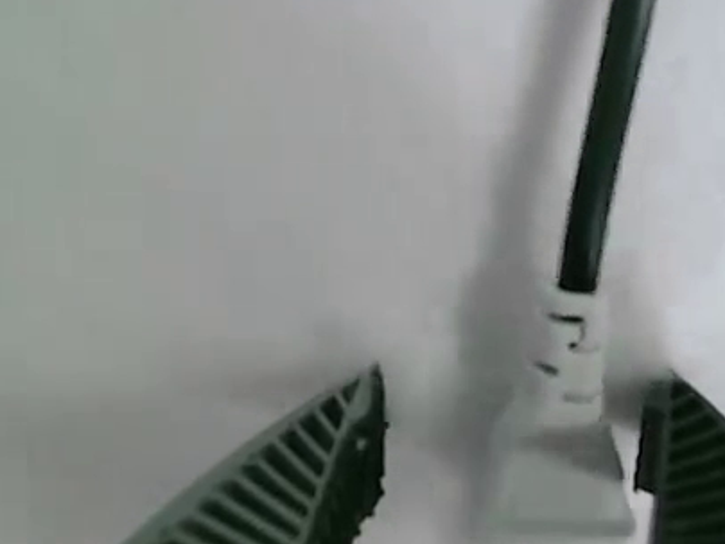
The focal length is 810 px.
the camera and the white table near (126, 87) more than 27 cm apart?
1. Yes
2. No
2
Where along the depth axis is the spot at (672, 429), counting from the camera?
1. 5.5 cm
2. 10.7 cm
2
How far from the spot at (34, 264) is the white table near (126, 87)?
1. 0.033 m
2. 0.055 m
1
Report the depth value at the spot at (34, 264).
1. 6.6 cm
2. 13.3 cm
2
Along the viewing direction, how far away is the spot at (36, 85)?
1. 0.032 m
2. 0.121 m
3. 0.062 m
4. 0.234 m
2
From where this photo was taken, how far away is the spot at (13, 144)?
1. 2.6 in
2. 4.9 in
2
